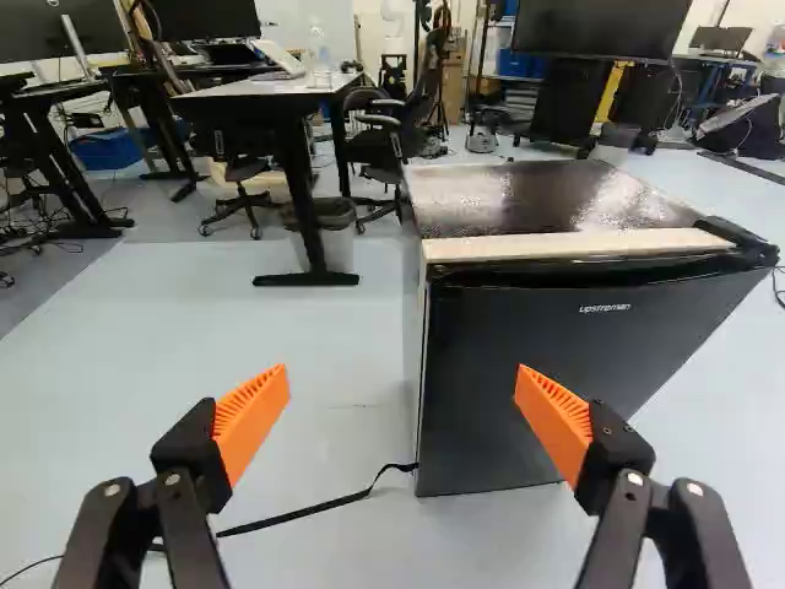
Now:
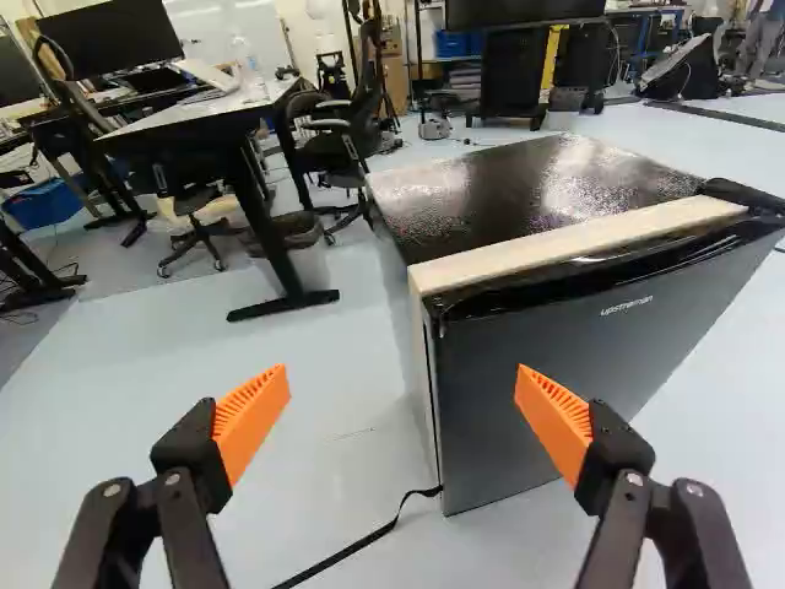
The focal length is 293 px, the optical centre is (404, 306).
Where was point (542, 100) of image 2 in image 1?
[594, 132]
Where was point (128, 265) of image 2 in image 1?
[173, 218]
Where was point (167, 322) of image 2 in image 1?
[198, 275]
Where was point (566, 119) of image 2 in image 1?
[614, 154]
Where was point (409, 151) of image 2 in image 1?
[451, 158]
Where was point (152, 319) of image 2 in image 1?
[186, 270]
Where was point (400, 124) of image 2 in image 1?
[449, 133]
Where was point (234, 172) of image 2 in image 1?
[288, 147]
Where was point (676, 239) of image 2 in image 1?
[667, 259]
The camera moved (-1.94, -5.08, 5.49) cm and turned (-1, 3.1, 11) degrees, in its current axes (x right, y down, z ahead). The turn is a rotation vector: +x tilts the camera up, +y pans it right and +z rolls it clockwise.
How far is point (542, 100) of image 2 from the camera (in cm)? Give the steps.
Same point in image 1: (594, 132)
Lens distortion: small
With the camera's turn undone = (594, 132) rotated by (1, -3.1, -11) degrees = (538, 99)
Shift in x = 538 - 542 = -4 px, too small to triangulate
Depth: about 356.7 cm
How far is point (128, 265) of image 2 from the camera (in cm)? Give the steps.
Same point in image 1: (173, 218)
Lens distortion: small
With the camera's turn undone = (173, 218) rotated by (1, -3.1, -11) degrees = (131, 258)
Shift in y = 258 - 265 = -7 px, too small to triangulate
Depth: about 203.6 cm
